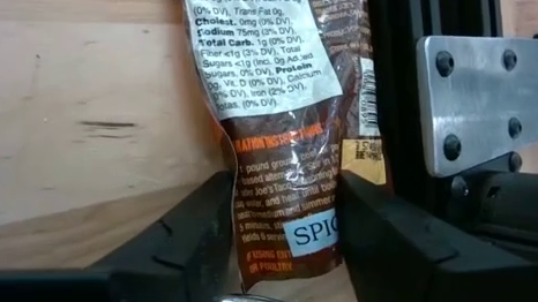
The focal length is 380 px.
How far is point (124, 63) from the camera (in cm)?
9.9
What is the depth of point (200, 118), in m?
0.111
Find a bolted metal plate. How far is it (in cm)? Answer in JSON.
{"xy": [485, 95], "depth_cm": 15.8}
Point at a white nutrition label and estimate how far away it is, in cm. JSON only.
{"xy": [268, 74], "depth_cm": 11.4}
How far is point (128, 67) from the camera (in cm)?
9.9
